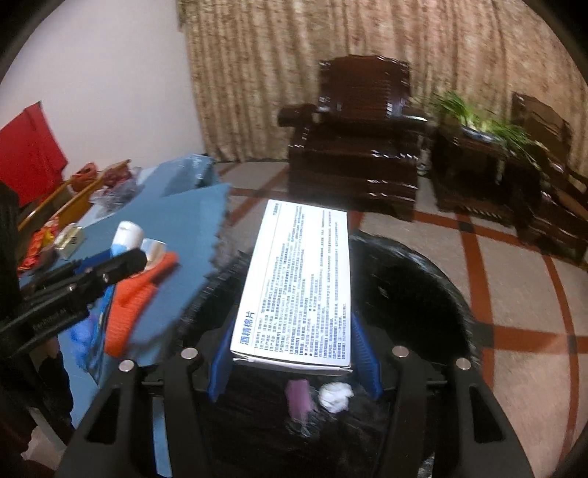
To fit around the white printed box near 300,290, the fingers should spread 5.3 cm.
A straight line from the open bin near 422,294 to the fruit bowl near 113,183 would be 99.8 cm long.
